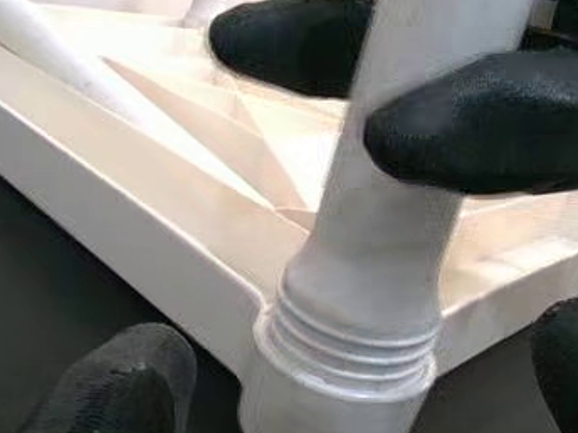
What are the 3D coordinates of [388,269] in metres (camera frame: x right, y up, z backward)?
(0.025, -0.014, -0.174)

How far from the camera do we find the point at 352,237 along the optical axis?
6.83 inches

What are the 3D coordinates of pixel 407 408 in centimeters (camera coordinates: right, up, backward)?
(3.4, -5.5, -19.3)

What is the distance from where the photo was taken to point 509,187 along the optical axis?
0.133 metres

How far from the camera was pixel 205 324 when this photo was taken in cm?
23.2

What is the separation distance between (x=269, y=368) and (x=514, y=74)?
4.13 inches

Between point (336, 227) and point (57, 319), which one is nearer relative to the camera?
point (336, 227)

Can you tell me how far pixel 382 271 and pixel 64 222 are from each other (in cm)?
16.6

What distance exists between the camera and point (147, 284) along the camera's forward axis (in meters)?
0.250

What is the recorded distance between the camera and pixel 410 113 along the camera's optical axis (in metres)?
0.122

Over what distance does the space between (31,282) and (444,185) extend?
200 mm

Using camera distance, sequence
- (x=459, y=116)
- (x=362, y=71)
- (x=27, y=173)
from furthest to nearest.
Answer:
(x=27, y=173), (x=362, y=71), (x=459, y=116)

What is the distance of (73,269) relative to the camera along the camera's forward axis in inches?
11.25

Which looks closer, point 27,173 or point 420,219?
point 420,219

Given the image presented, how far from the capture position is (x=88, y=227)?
0.276 m

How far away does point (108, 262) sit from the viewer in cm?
26.8

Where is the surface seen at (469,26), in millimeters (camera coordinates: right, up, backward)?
(38, 40, -145)

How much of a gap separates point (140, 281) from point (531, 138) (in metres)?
0.162

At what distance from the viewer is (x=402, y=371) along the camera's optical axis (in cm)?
18.7

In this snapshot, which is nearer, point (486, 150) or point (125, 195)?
point (486, 150)

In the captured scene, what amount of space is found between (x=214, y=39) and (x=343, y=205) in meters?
0.056

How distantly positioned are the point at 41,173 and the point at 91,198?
0.146 ft

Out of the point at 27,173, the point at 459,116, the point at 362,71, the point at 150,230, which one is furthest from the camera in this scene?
the point at 27,173
